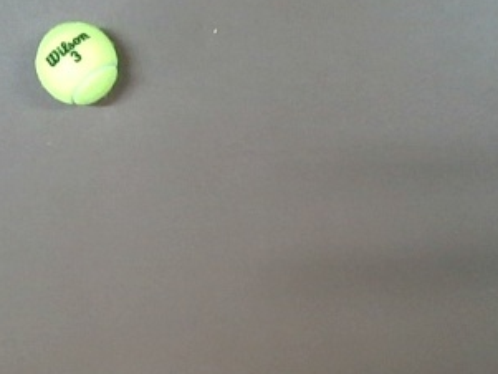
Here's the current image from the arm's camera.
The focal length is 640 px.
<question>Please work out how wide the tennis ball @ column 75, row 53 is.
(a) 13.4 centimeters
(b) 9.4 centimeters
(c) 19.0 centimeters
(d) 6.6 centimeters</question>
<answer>d</answer>
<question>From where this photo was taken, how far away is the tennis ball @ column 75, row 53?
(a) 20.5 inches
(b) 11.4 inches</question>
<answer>a</answer>
